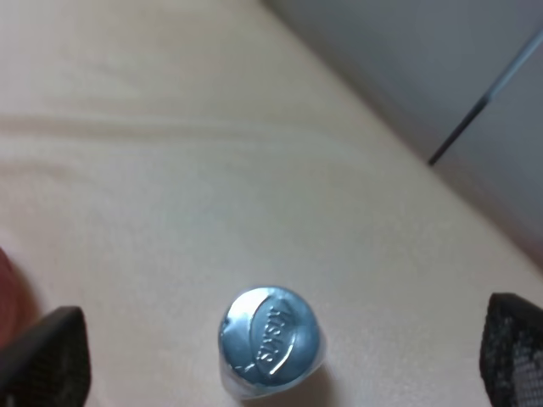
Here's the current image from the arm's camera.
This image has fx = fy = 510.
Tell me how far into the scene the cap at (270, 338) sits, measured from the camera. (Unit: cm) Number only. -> 15.9
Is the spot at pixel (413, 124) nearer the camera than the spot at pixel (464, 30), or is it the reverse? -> spot at pixel (464, 30)
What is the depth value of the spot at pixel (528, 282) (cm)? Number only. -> 25.8
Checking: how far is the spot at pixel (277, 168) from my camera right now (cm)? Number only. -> 27.7
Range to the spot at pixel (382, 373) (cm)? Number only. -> 23.8
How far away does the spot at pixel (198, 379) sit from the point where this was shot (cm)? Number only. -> 23.2
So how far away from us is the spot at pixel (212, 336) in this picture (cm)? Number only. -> 24.0
